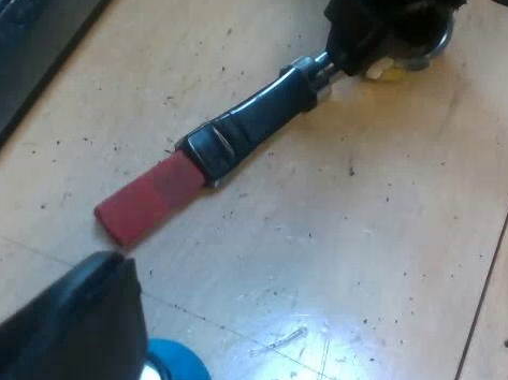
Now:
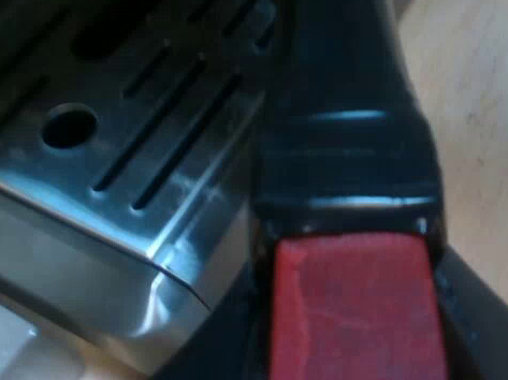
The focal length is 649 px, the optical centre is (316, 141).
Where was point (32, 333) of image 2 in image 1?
out of view
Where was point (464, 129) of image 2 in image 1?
[161, 109]
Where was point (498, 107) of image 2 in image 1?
[196, 89]
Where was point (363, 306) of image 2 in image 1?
out of view
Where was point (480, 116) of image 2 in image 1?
[178, 97]
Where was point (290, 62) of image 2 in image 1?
moved
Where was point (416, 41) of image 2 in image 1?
[130, 21]
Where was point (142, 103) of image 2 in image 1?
out of view
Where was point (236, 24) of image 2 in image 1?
out of view
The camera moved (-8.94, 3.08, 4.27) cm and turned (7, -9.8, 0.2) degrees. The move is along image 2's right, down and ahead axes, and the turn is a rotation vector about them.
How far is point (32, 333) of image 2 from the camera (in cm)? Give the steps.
In image 1: out of view, so can't triangulate
Depth ≈ 20.1 cm
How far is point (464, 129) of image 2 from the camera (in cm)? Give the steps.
In image 1: (161, 109)
Lens distortion: small
With the camera's turn undone = (161, 109) rotated by (-7, 9.8, -0.2) degrees = (275, 189)
Disparity in x = 275 - 464 = -189 px
Pixels from centre = 275 - 316 = -41 px
Depth = (focal length × move right - pixels from centre × move ahead) / disparity = (649 × (-8.94) - (-41) × 4.27) / (-189) = (-5802.06 - (-175.07)) / (-189) = -5626.99 / (-189) = 29.8 cm
